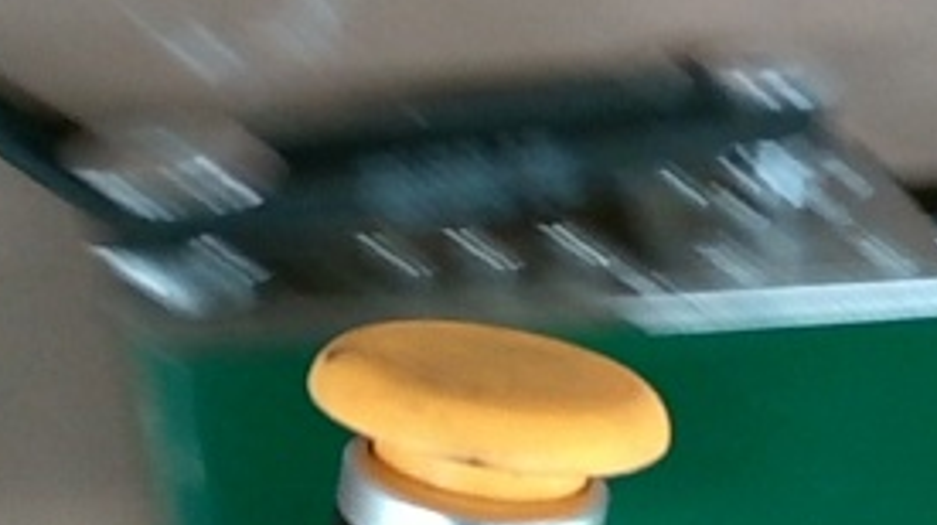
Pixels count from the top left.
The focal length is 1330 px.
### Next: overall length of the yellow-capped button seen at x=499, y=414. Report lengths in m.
0.038 meters.

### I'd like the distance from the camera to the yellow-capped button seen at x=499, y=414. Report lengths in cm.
13.2 centimeters.

